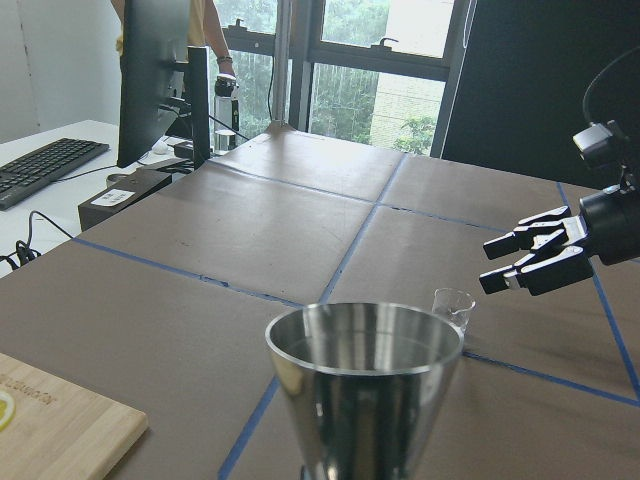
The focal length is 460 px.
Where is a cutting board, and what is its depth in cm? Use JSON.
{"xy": [67, 432], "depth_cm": 40.2}
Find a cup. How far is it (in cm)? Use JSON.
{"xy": [447, 307], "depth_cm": 60.2}
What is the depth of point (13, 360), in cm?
46.6
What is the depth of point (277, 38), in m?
1.23
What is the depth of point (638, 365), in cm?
59.0
